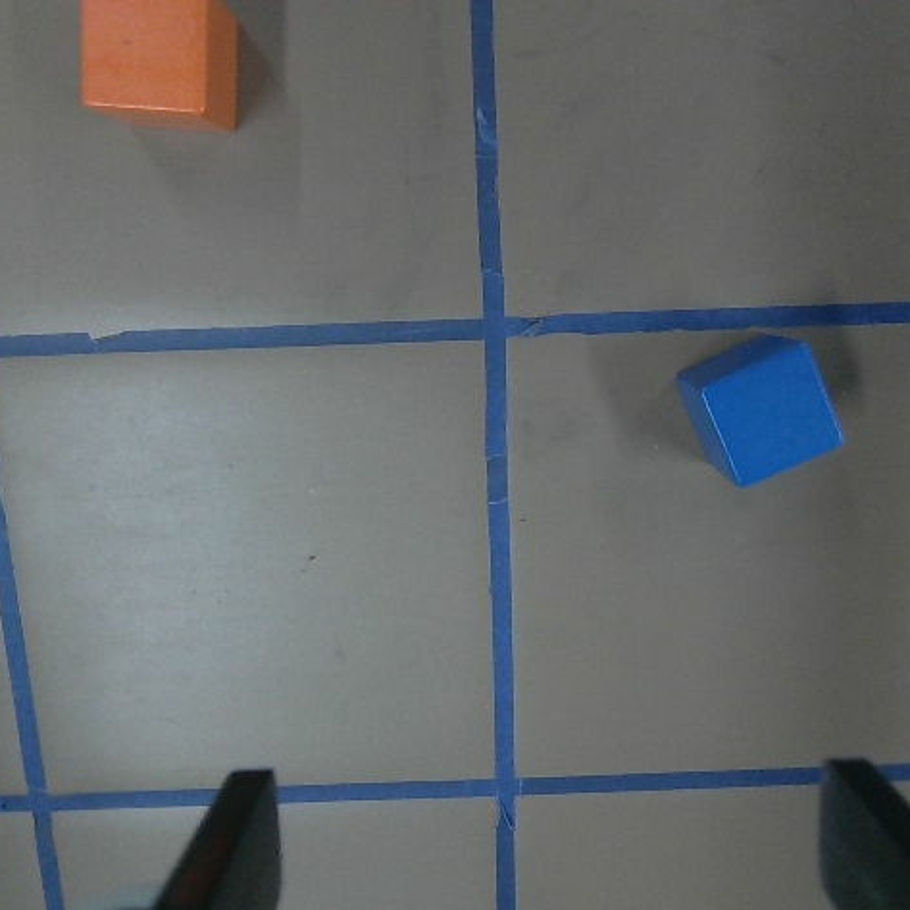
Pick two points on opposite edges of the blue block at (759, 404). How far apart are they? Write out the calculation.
Real size ≈ 5.8 cm
Edges: (736, 349), (786, 467)
Size in pixels = √((786 - 736)² + (467 - 349)²) = 128 px
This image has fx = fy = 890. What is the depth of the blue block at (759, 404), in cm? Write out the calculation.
Depth = focal length · real size / size in pixels = 890 · 5.8 / 128 = 40.3 cm
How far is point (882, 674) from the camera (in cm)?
46.0
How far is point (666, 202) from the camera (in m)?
0.408
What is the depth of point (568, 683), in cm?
45.9
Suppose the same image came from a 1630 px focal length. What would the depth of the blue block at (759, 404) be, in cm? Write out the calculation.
Depth = focal length · real size / size in pixels = 1630 · 5.8 / 128 = 73.9 cm
